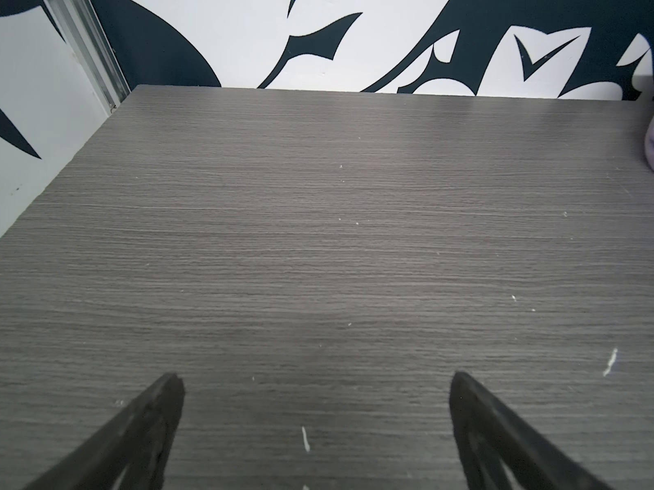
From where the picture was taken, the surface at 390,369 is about 16.5 cm away.
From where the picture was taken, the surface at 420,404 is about 15.5 cm away.
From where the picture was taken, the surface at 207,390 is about 15.2 cm away.
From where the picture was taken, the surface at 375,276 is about 20.3 cm away.
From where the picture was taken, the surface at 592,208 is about 26.0 cm away.
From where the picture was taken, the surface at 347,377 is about 16.1 cm away.
